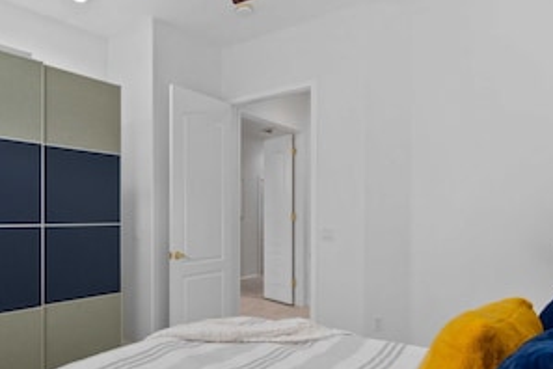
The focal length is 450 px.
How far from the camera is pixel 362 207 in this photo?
369 cm

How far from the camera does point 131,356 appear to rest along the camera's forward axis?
1.63m

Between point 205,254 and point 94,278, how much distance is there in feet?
3.33

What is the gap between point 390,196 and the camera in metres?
3.79

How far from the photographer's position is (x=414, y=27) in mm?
3988

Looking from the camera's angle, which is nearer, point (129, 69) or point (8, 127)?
point (8, 127)

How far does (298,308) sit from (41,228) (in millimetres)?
3947

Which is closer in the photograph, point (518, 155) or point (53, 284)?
point (53, 284)

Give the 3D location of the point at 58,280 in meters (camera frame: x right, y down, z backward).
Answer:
(-1.49, 0.65, -2.79)

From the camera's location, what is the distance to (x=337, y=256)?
3768 mm

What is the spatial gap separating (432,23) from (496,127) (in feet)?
3.02

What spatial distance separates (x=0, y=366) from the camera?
7.75ft

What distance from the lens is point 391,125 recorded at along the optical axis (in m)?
3.86

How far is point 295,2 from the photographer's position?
379 cm

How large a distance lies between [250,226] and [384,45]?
15.6 ft

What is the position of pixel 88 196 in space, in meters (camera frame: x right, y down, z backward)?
(-1.38, 0.09, -3.09)

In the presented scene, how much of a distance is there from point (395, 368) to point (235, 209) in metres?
2.64

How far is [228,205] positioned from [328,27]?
5.40 ft

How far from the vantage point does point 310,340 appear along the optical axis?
6.71 ft

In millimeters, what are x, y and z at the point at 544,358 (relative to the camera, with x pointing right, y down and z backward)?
(462, 323, -904)

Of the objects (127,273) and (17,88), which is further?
(127,273)
